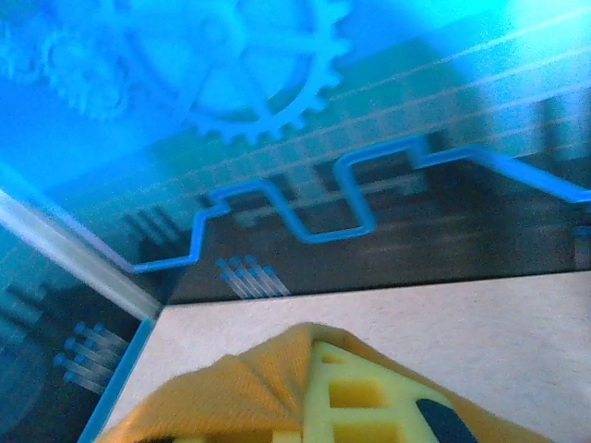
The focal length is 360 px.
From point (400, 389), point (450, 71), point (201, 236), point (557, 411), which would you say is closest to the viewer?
point (400, 389)

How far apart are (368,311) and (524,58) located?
0.441 metres

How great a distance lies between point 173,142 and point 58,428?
0.676 meters

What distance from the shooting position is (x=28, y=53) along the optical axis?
461 mm

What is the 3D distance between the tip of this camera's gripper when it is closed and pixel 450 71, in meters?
0.363

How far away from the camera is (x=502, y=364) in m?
0.484

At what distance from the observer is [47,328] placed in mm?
764

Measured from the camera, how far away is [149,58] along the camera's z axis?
1.403 feet

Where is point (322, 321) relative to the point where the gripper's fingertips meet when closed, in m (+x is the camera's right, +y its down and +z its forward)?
(0.046, 0.144, 0.576)

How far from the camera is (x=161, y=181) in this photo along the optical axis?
590 mm

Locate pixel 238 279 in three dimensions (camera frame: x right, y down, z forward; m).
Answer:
(-0.122, 0.113, 0.759)

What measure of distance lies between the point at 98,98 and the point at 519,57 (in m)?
0.506

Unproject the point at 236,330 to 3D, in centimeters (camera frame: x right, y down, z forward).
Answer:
(-12.6, 22.2, 75.9)

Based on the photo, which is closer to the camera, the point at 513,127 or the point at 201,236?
the point at 513,127

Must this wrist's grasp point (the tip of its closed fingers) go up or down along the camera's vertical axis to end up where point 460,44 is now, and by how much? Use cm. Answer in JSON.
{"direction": "up", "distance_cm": 20.7}

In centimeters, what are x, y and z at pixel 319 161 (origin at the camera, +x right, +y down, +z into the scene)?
(3.0, -8.5, 48.5)

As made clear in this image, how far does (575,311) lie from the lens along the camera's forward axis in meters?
0.484

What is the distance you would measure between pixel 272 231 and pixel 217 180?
0.419 ft

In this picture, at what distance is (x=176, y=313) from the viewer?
0.895m

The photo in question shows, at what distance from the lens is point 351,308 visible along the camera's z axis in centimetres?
66.1

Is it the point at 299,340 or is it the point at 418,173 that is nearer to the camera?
the point at 299,340

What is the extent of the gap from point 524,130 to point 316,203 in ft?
0.908

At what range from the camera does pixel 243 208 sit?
0.592 metres

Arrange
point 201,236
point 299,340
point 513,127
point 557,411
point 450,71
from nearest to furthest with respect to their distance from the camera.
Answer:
point 299,340 → point 450,71 → point 513,127 → point 557,411 → point 201,236

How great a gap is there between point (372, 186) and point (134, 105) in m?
0.342

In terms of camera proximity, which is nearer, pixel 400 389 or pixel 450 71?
pixel 400 389

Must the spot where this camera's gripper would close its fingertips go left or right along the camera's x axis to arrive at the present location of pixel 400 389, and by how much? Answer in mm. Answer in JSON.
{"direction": "right", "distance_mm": 17}
